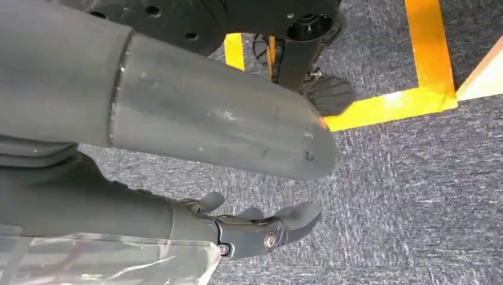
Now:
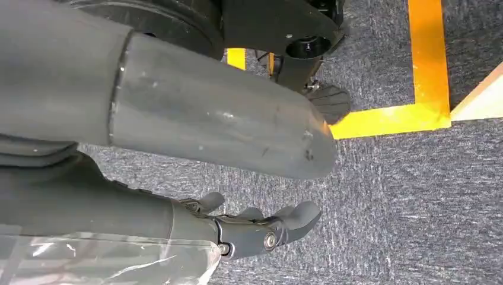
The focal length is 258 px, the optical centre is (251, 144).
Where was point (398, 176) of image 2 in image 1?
[408, 161]
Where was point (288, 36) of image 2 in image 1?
[289, 16]
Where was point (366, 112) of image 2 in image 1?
[370, 100]
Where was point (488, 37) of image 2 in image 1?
[487, 15]
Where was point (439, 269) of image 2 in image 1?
[460, 252]
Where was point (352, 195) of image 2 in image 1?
[362, 184]
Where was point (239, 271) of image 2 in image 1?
[253, 272]
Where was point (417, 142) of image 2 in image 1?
[425, 125]
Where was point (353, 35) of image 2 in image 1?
[350, 25]
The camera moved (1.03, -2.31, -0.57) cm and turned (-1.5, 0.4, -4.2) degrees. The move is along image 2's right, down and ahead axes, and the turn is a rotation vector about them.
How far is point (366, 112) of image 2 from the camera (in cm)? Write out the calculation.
Match in image 1: (370, 100)
Lens distortion: small
Without the rotation = (370, 100) rotated by (1.5, -0.4, 4.2) degrees = (371, 102)
Shift in y = 102 - 112 = -10 px
Pixels from centre = 102 - 144 = -42 px
Depth = (focal length * move down - pixels from centre * move ahead) / shift = (258 * (-2.31) - (-42) * (-0.57)) / (-10) = (-595.98 - 23.94) / (-10) = -619.92 / (-10) = 62.0 cm
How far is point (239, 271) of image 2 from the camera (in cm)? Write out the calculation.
Match in image 1: (253, 272)
Lens distortion: small
Without the rotation = (253, 272) rotated by (1.5, -0.4, 4.2) degrees = (242, 263)
Shift in y = 263 - 271 = -8 px, too small to triangulate
Depth by eye: about 70.7 cm
